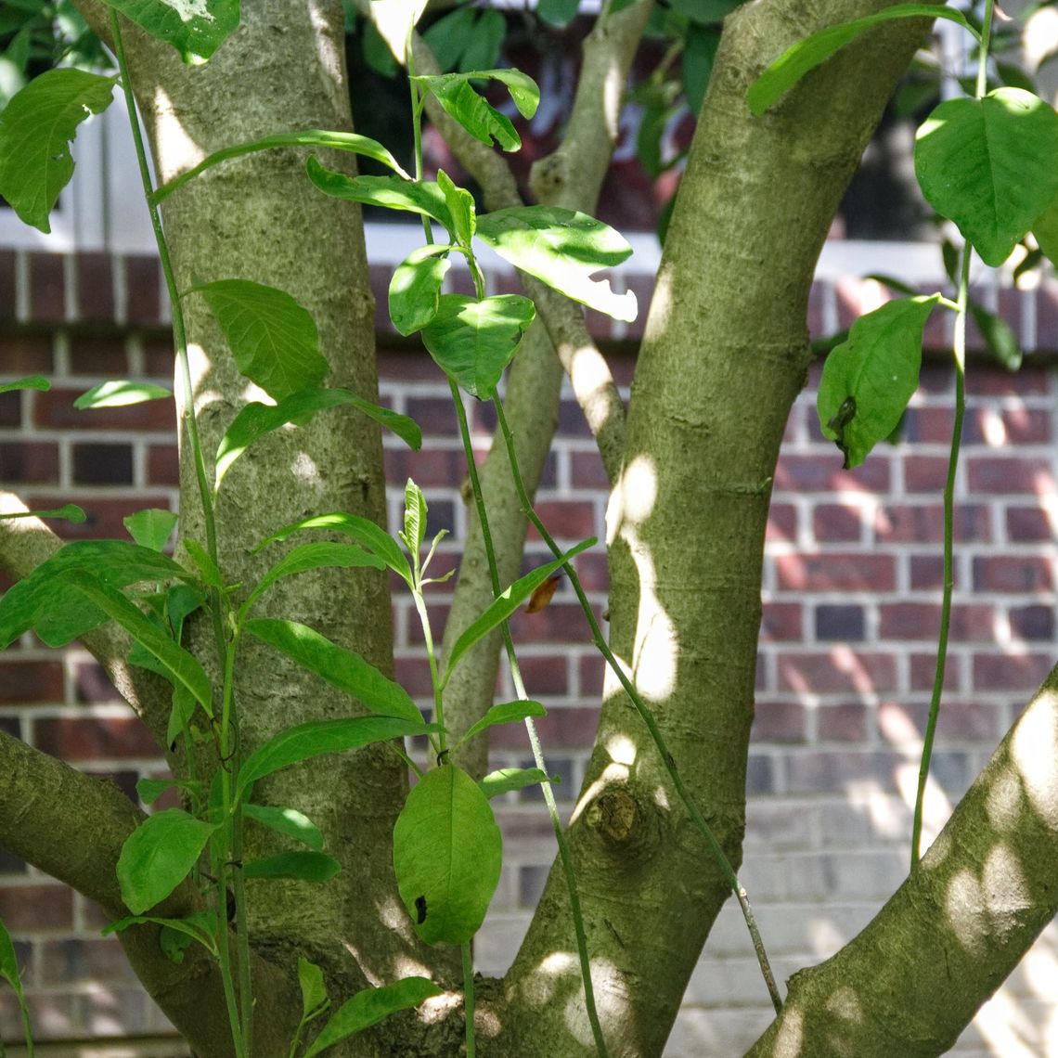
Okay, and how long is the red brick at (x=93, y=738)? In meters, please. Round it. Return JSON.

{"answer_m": 0.2}

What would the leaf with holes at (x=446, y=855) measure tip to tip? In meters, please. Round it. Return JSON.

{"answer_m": 0.1}

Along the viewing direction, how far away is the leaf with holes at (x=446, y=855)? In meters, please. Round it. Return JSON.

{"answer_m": 1.3}

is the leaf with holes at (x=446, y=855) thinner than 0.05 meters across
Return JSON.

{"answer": false}

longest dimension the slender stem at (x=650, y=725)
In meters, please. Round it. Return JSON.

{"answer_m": 0.5}

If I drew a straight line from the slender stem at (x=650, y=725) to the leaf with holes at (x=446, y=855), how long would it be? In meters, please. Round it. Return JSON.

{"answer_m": 0.2}

